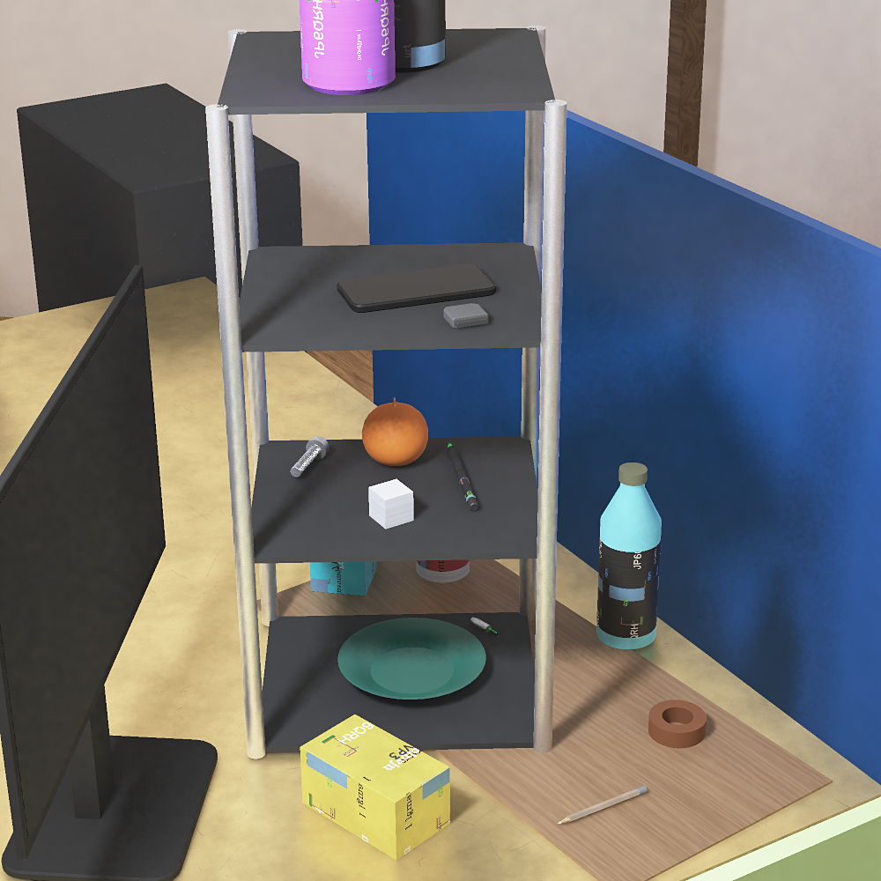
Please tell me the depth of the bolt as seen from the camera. 1.99 m
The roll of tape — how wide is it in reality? 0.06 m
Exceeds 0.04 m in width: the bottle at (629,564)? Yes
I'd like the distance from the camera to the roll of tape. 1.93 m
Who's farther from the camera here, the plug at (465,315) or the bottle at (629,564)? The bottle
